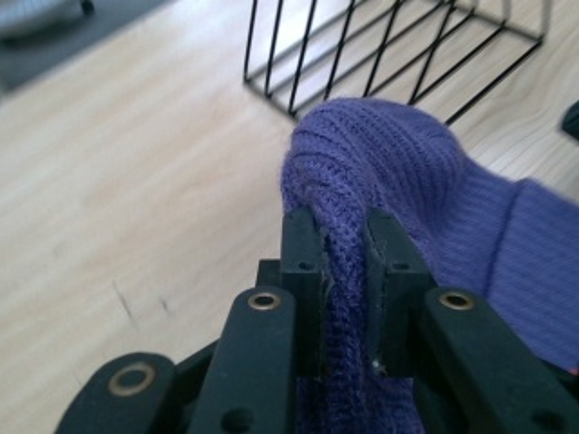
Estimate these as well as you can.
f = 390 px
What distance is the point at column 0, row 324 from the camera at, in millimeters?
260 mm
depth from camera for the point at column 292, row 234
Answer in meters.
0.092 m
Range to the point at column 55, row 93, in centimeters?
38.1 cm
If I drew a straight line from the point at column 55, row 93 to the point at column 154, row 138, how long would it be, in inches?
5.5 in
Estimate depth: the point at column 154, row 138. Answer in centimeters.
32.6 cm
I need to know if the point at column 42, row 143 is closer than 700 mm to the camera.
yes
